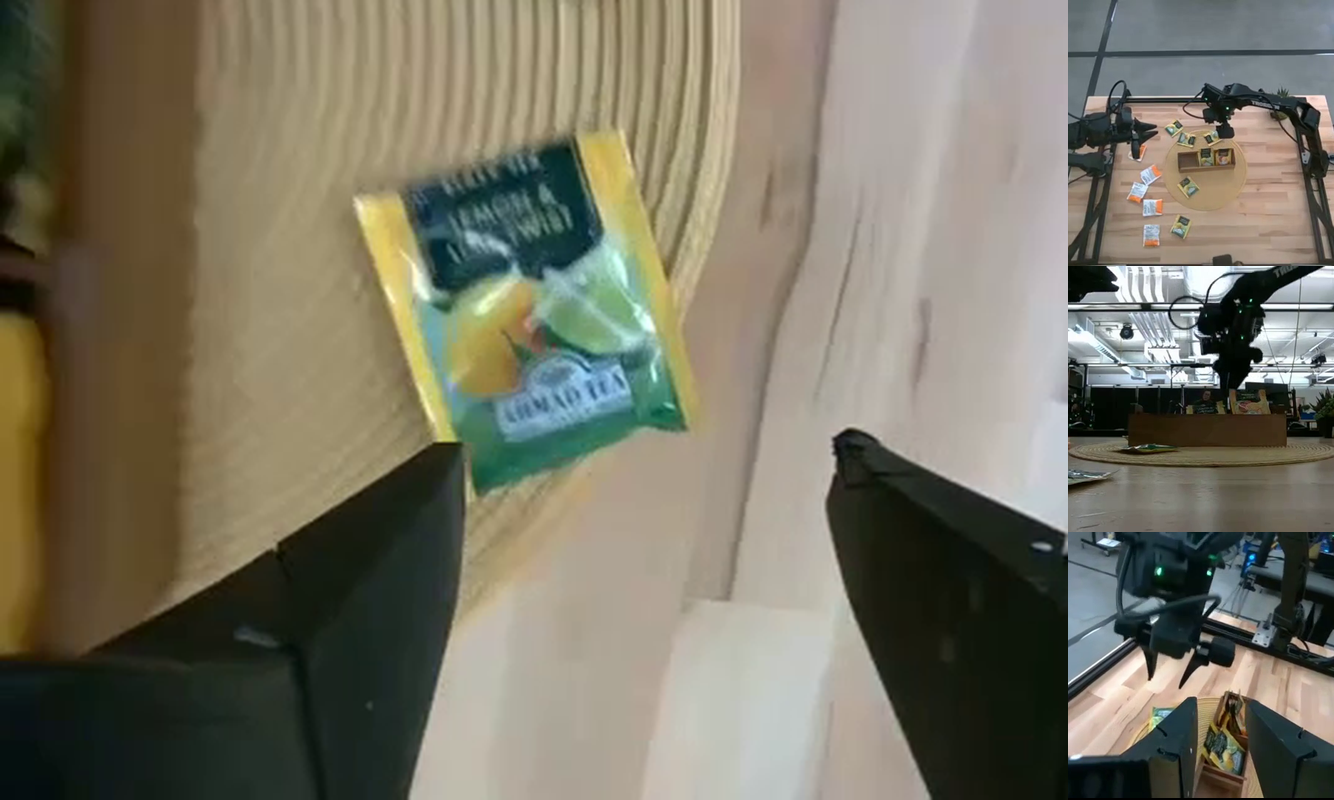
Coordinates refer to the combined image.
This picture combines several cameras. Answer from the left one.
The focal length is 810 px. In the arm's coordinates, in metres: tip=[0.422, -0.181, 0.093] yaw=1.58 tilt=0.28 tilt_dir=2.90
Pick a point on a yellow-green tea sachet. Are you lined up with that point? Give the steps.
Yellow-green tea sachet: pixel (524, 314)
Spot straight below the gripper: (607, 393)
Error right in the picture ≈ -0.019 m
Error up in the picture ≈ 0.018 m
Picture right, in the arm's axes = (cos(yaw), sin(yaw)) = (cos(1.58), sin(1.58)) = (-0.009, 1.000)
Picture up, in the arm's axes = (-sin(yaw), cos(yaw)) = (-1.000, -0.009)
Move = error right · picture right + error up · picture up = -0.019 · (-0.009, 1.000) + 0.018 · (-1.000, -0.009) = (-0.018, -0.019) m
Goal = tip + move = (0.422, -0.181) + (-0.018, -0.019) = (0.404, -0.200) m
Distance to move = √((-0.018)² + (-0.019)²) = 0.026 m
Lined up (within 0.02 m)? 0.026 ≥ 0.02, so no
